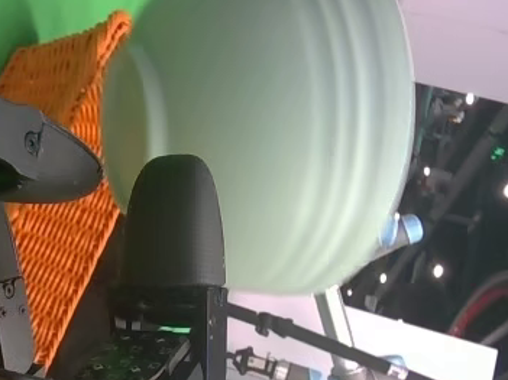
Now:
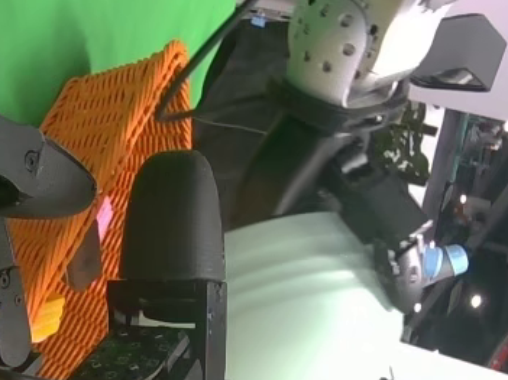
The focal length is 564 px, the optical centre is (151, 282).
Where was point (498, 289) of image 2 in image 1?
[459, 259]
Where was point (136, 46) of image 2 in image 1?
[85, 15]
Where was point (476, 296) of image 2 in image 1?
[438, 266]
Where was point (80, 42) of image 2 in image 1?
[26, 13]
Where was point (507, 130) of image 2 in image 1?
[469, 103]
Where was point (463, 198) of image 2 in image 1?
[427, 170]
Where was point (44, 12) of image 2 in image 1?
out of view
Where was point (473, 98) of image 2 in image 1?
[433, 71]
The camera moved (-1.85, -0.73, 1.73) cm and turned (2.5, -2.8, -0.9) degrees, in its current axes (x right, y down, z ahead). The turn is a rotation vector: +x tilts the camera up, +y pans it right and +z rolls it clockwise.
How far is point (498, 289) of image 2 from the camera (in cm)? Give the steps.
Match in image 1: (459, 259)
Lens distortion: small
Without the rotation = (459, 259) rotated by (-2.5, 2.8, 0.9) degrees = (496, 289)
Parallax in x = 496 - 498 = -2 px, too small to triangulate
Depth ≈ 460.0 cm
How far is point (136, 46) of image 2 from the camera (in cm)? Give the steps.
Match in image 1: (85, 15)
Lens distortion: small
Without the rotation = (85, 15) rotated by (-2.5, 2.8, 0.9) degrees = (118, 45)
Parallax in x = 118 - 136 = -18 px
Pixels from centre = 118 - 151 = -33 px
Depth = (focal length * move right - pixels from centre * move ahead) / parallax = (564 * (-1.85) - (-33) * 1.73) / (-18) = (-1043.4 - (-57.09)) / (-18) = -986.31 / (-18) = 54.8 cm
